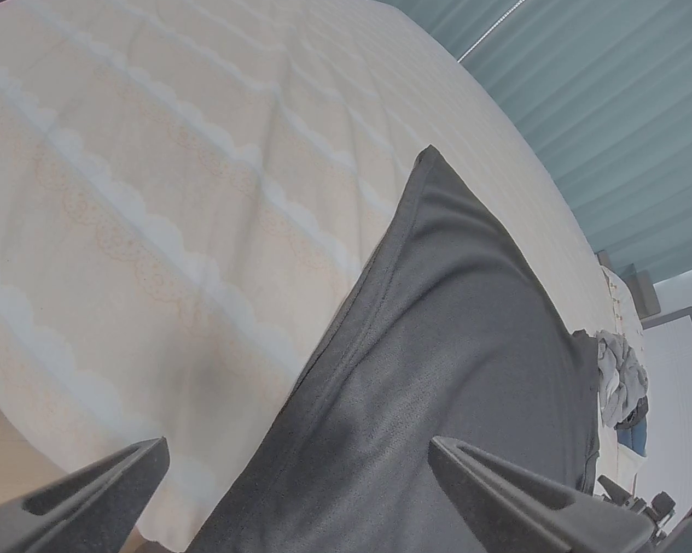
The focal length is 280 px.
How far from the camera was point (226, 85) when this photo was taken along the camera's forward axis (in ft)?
0.636

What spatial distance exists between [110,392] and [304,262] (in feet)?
0.413

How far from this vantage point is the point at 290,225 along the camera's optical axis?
0.176m

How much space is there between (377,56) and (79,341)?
550mm

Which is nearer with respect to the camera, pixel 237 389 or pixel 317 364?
pixel 237 389

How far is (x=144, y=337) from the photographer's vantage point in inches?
4.14

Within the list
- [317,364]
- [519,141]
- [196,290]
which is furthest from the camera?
[519,141]

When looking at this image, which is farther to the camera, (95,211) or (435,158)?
(435,158)

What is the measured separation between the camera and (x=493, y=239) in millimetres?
337

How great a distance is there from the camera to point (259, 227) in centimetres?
16.2

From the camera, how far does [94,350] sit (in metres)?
0.090

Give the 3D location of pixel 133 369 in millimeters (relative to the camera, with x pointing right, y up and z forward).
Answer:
(-91, -40, 98)

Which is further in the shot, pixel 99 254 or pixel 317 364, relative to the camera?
pixel 317 364

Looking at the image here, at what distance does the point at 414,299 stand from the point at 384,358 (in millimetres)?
54

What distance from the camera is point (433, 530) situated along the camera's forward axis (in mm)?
151

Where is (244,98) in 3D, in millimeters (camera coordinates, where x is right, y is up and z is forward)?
(-74, 143, 198)

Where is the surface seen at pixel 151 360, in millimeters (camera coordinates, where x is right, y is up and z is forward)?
(-85, -36, 104)

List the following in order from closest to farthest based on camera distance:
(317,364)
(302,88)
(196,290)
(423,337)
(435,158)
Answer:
1. (196,290)
2. (317,364)
3. (423,337)
4. (302,88)
5. (435,158)

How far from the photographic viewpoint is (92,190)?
0.362ft

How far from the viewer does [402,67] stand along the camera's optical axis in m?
0.469

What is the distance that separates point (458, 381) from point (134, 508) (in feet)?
0.710

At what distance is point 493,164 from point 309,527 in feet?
1.977

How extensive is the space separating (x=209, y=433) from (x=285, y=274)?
0.309 ft
